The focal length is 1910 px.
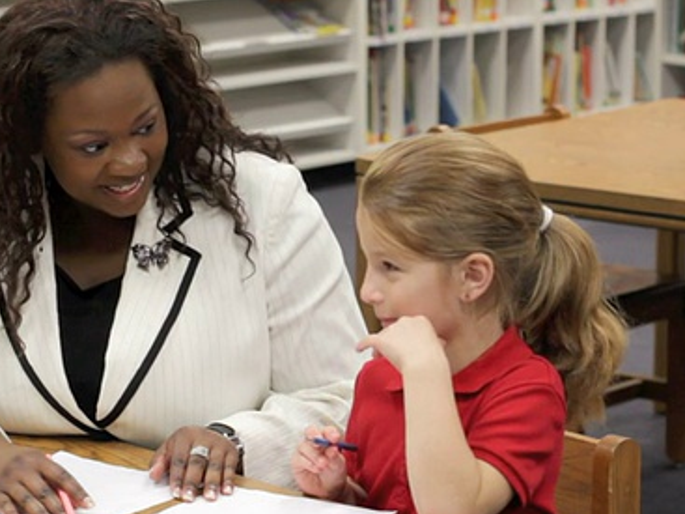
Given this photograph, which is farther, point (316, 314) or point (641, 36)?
point (641, 36)

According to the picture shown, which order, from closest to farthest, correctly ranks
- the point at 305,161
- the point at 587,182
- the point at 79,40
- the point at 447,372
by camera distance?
1. the point at 447,372
2. the point at 79,40
3. the point at 587,182
4. the point at 305,161

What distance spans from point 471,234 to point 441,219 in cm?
3

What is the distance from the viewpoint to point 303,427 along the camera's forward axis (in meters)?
2.18

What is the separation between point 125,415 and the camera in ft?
7.10

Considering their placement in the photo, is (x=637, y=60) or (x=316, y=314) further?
(x=637, y=60)

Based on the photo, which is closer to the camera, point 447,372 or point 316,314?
point 447,372

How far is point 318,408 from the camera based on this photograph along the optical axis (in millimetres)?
2226

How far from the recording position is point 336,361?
2.28 m

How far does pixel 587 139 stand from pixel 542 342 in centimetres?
209

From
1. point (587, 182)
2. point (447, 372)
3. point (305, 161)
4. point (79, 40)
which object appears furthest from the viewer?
point (305, 161)

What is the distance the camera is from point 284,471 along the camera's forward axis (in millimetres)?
2167

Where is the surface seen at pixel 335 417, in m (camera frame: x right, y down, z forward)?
(-0.01, 0.19, 2.24)

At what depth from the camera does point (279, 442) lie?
2147 millimetres

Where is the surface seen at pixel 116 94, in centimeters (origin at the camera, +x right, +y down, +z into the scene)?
(-25, -18, 209)

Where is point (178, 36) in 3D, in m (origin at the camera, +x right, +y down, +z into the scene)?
(-0.19, -0.25, 2.20)

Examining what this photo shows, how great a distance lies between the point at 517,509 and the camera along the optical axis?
1.87 meters

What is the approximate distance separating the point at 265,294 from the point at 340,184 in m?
4.92

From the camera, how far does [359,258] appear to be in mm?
3717

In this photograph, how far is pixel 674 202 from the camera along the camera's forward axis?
3352 millimetres

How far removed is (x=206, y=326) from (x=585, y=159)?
1.70 m

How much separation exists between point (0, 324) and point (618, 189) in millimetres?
1538

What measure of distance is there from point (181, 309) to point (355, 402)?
0.28 metres
